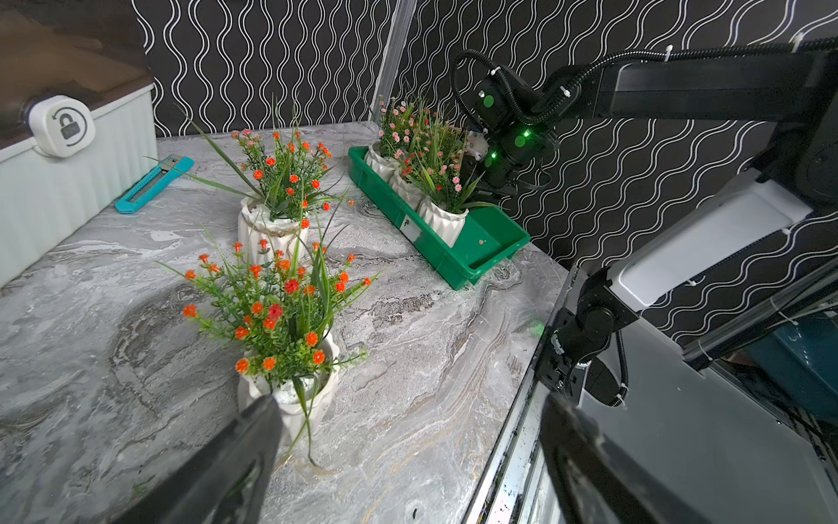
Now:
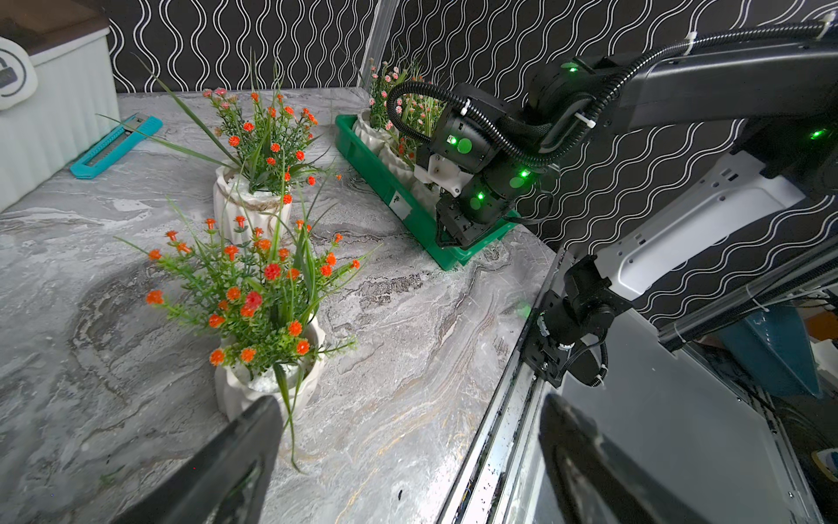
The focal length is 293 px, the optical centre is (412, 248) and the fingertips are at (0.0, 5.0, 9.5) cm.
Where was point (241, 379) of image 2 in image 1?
[262, 391]
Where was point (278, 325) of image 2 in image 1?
[296, 337]
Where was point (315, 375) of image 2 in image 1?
[330, 388]
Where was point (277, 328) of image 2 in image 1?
[295, 340]
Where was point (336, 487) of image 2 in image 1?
[351, 503]
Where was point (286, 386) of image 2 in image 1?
[304, 400]
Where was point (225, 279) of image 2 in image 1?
[249, 296]
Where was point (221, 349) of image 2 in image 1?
[245, 359]
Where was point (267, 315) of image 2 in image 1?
[286, 328]
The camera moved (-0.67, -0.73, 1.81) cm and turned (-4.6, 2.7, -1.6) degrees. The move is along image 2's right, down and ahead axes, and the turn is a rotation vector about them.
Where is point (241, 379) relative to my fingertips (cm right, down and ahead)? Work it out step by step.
Same point in image 1: (262, 391)
Lens distortion: small
Without the rotation = (262, 391) rotated by (4.6, -2.7, 1.6) degrees = (246, 362)
Disparity in y = 362 − 379 = -17 px
Pixels from centre = 362 − 248 = 114 px
Depth = (focal length × move down − pixels from centre × move ahead) ÷ disparity = (293 × (-0.73) − 114 × 1.81) ÷ (-17) = (-213.89 − 206.34) ÷ (-17) = -420.23 ÷ (-17) = 24.7 cm
Right of the camera ≈ -14.4 cm
Down from the camera ≈ 10.4 cm
Offset = (right, down, depth) − fingertips = (-14.4, 10.4, 24.7) − (0.0, 5.0, 9.5) = (-14.4, 5.4, 15.2) cm
Would closing now pinch that exact spot? no
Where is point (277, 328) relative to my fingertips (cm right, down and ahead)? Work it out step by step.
Same point in image 1: (295, 340)
Lens distortion: small, but non-square pixels can throw off triangulation
Depth by eye ≈ 20.4 cm
Right of the camera ≈ -9.4 cm
Down from the camera ≈ 5.3 cm
Offset = (right, down, depth) − fingertips = (-9.4, 5.3, 20.4) − (0.0, 5.0, 9.5) = (-9.4, 0.3, 10.9) cm
Would closing now pinch that exact spot? no
